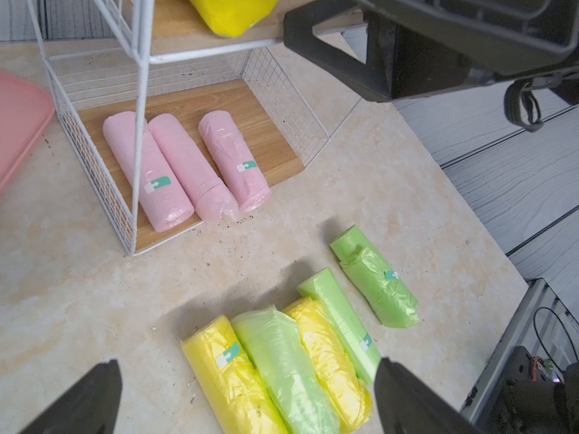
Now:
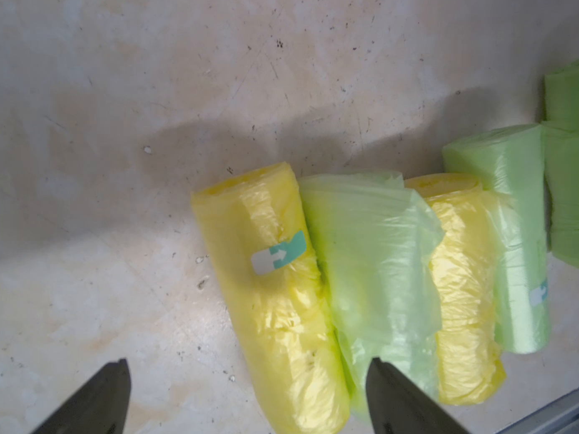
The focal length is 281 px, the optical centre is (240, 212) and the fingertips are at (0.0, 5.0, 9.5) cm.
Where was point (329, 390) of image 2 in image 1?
[275, 430]
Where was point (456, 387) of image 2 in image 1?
[349, 413]
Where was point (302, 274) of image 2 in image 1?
[241, 363]
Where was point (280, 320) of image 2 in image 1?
[237, 391]
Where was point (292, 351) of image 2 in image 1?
[247, 407]
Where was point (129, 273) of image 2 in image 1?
[150, 404]
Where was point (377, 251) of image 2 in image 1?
[267, 338]
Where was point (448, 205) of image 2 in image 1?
[297, 312]
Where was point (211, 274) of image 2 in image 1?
[197, 391]
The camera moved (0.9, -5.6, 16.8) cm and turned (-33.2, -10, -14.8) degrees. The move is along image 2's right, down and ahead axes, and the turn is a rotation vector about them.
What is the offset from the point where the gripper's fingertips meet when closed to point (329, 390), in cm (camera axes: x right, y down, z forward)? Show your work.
In image 1: (275, 430)
Lens distortion: small
Without the rotation = (275, 430) rotated by (33.2, 10, 14.8) degrees = (286, 245)
Shift in y = 245 - 390 = -145 px
Pixels from centre = 245 - 212 = 33 px
Depth = (focal length × move down - pixels from centre × move ahead) / shift = (281 × (-5.6) - 33 × 16.8) / (-145) = (-1573.6 - 554.4) / (-145) = -2128 / (-145) = 14.7 cm
Right of the camera ≈ 4.6 cm
Down from the camera ≈ 8.8 cm
From the fingertips = (right, down, depth) - fingertips = (4.6, 8.8, 14.7) - (0.0, 5.0, 9.5) = (4.6, 3.8, 5.2) cm
Between the fingers? no
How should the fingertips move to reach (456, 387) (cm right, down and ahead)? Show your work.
In image 1: (349, 413)
Lens distortion: small
Without the rotation = (349, 413) rotated by (33.2, 10, 14.8) degrees = (350, 253)
Shift in y = 253 - 387 = -134 px
Pixels from centre = 253 - 212 = 41 px
Depth = (focal length × move down - pixels from centre × move ahead) / shift = (281 × (-5.6) - 41 × 16.8) / (-134) = (-1573.6 - 688.8) / (-134) = -2262.4 / (-134) = 16.9 cm
Right of the camera ≈ 13.0 cm
Down from the camera ≈ 9.9 cm
From the fingertips = (right, down, depth) - fingertips = (13.0, 9.9, 16.9) - (0.0, 5.0, 9.5) = (13.0, 4.9, 7.4) cm
Between the fingers? no
